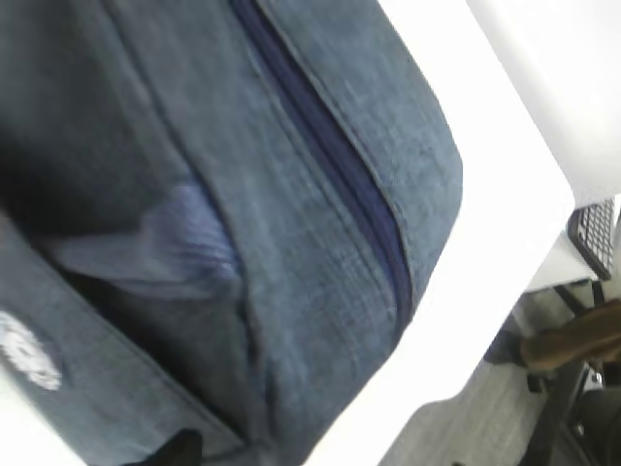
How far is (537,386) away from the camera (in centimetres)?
114.8

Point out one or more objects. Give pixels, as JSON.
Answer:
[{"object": "bag", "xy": [310, 213]}]

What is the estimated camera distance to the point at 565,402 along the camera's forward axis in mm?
401

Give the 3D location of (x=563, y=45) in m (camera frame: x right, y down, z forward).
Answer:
(0.283, -0.192, 0.539)

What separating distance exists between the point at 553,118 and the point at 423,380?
396 mm

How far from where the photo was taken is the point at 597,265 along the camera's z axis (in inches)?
28.08

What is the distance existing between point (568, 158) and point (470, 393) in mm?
685

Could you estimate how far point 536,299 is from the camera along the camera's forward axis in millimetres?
1234

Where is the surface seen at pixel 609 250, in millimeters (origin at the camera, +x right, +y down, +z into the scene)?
(458, 52, 738)

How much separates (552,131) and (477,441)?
2.497 ft

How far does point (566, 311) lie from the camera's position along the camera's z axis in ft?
4.233

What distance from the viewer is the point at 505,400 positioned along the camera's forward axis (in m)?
1.138

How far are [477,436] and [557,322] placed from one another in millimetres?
390

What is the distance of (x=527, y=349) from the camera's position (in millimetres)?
1140

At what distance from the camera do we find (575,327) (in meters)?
1.084
